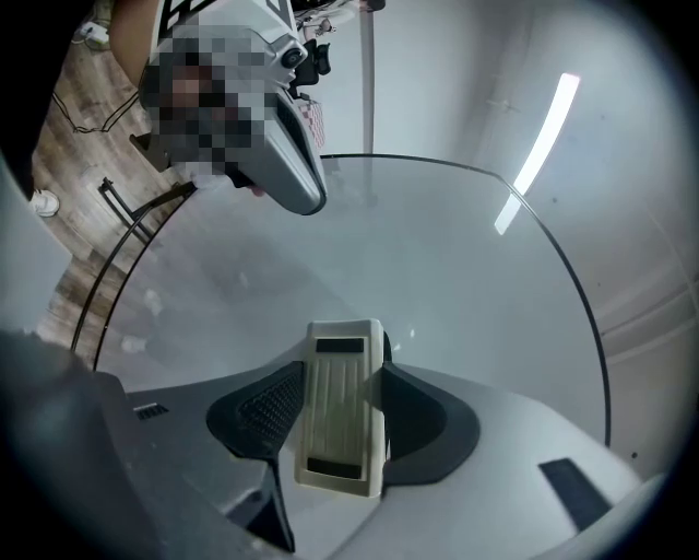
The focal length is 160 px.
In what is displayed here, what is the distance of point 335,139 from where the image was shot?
81.02 inches

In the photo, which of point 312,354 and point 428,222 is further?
point 428,222

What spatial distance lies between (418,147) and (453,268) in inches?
110.53

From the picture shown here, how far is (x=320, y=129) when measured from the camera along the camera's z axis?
1770 mm

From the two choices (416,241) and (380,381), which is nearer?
(380,381)

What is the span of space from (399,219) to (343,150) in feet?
9.317

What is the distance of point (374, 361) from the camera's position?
0.307ft

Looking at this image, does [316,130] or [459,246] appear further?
[316,130]

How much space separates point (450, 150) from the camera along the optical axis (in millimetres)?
1853

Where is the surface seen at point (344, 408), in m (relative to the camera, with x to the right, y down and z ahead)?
(-0.003, 0.075, 0.081)

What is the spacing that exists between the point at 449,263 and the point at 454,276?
1.6 cm

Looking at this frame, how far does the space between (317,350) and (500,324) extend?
0.544 ft

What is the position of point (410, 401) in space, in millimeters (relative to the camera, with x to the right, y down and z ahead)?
(30, 60, 67)

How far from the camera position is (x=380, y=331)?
0.334ft

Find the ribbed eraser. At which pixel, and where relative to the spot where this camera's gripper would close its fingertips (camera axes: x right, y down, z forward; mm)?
[342,404], offset (3, 20, -24)

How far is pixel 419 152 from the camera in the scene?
202.3 centimetres

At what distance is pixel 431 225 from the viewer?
18.8 cm

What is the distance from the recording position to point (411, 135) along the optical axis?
1.807 meters
